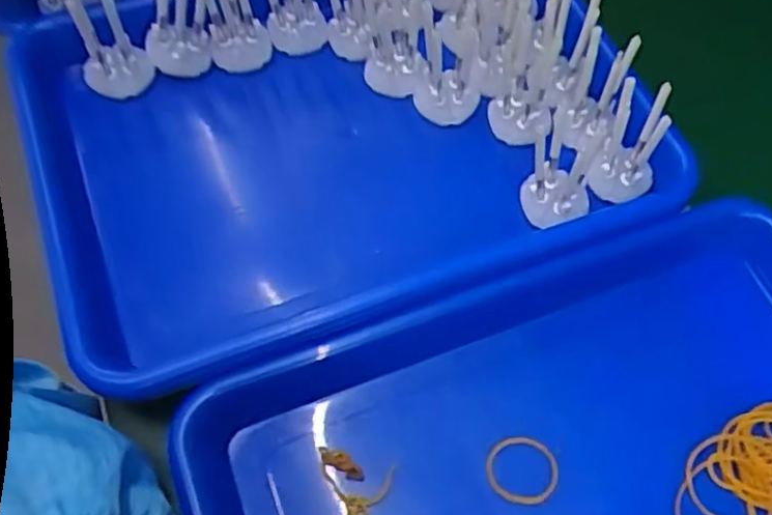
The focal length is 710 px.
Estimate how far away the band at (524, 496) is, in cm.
33.8
